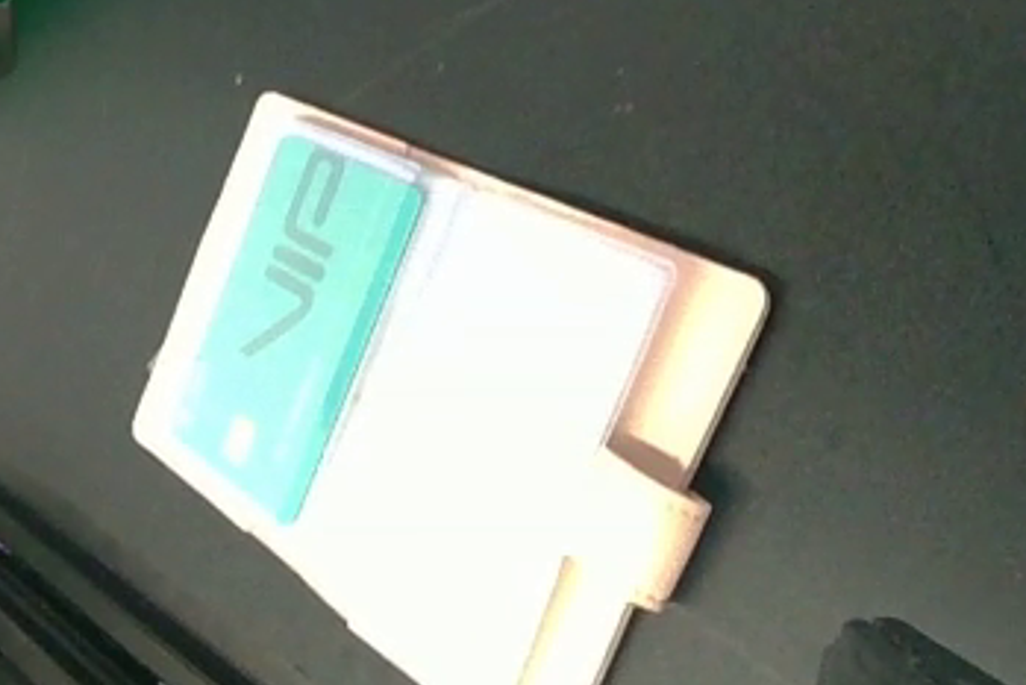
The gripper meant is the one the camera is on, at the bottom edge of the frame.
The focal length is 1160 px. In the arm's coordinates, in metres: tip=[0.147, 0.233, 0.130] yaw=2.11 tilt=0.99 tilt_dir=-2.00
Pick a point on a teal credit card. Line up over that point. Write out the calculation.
Teal credit card: pixel (289, 336)
Spot straight below the gripper: (901, 663)
Gap right in the picture: about -0.132 m
Gap up in the picture: about 0.077 m
Picture right, in the arm's axes = (cos(yaw), sin(yaw)) = (cos(2.11), sin(2.11)) = (-0.513, 0.858)
Picture up, in the arm's axes = (-sin(yaw), cos(yaw)) = (-0.858, -0.513)
Move = gap right * picture right + gap up * picture up = -0.132 * (-0.513, 0.858) + 0.077 * (-0.858, -0.513) = (0.002, -0.153) m
New position = tip + move = (0.147, 0.233) + (0.002, -0.153) = (0.149, 0.080) m
Distance to move = sqrt(0.002^2 + (-0.153)^2) = 0.153 m
Already lined up (within 0.02 m)? 0.153 >= 0.02, so no
